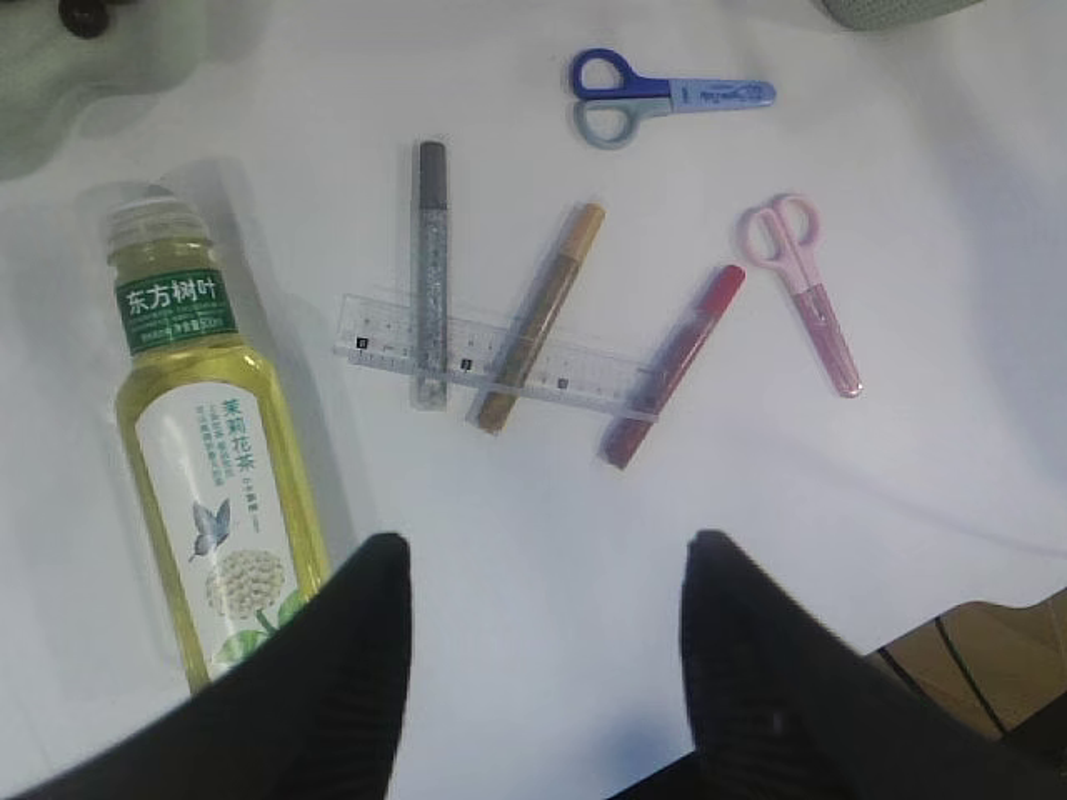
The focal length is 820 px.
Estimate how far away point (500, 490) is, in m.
0.412
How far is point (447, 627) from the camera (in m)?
0.400
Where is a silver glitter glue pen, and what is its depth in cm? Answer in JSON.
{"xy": [430, 274], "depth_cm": 39.6}
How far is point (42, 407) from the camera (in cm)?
35.0
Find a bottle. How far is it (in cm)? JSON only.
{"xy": [209, 440], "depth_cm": 31.3}
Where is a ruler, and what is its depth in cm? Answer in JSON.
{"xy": [576, 375], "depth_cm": 42.1}
